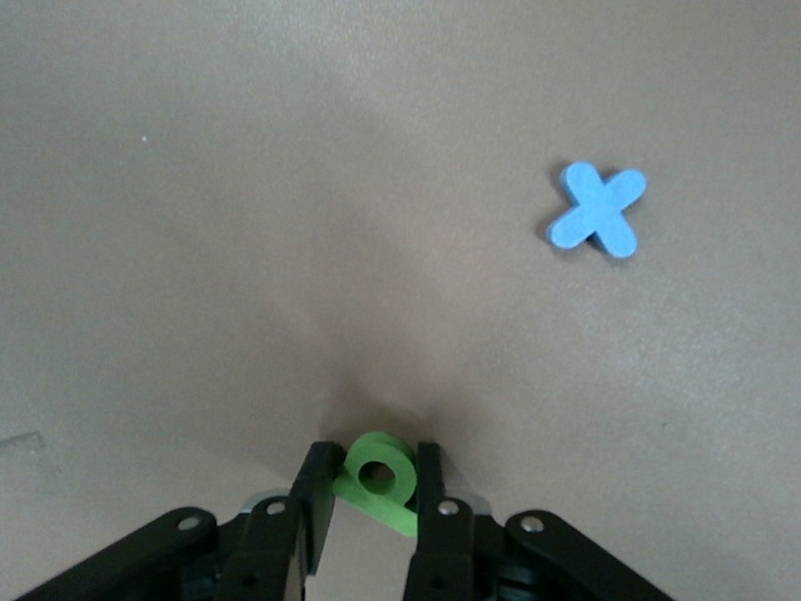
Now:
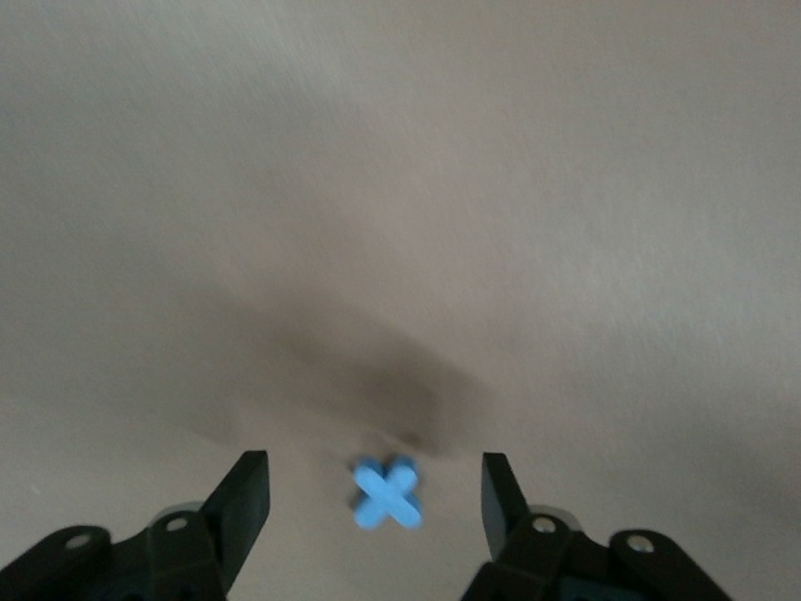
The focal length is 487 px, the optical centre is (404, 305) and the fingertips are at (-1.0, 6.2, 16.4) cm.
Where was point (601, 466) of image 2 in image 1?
out of view
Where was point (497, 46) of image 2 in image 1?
out of view
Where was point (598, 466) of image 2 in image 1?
out of view
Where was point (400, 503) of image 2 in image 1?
[615, 217]
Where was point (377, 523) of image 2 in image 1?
[577, 240]
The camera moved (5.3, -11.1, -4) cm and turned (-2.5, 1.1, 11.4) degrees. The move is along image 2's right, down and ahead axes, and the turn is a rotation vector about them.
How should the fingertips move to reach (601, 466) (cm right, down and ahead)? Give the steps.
In image 1: out of view, so can't triangulate
Estimated depth ≈ 17.9 cm
Right of the camera = (x - centre x) * depth / focal length = (601 - 404) * 17.9 / 487 = 7.2 cm
Down from the camera = (y - centre y) * depth / focal length = (466 - 305) * 17.9 / 487 = 5.9 cm
From the fingertips = (right, down, depth) - fingertips = (7.2, 5.9, 17.9) - (-1.0, 6.2, 16.4) = (8.2, -0.3, 1.5) cm
Would closing now pinch that exact spot? no
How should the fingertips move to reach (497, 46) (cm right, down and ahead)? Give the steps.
In image 1: out of view, so can't triangulate
Estimated depth ≈ 15.1 cm
Right of the camera = (x - centre x) * depth / focal length = (497 - 404) * 15.1 / 487 = 2.9 cm
Down from the camera = (y - centre y) * depth / focal length = (46 - 305) * 15.1 / 487 = -8.0 cm
From the fingertips = (right, down, depth) - fingertips = (2.9, -8.0, 15.1) - (-1.0, 6.2, 16.4) = (3.9, -14.2, -1.3) cm
Would closing now pinch that exact spot? no
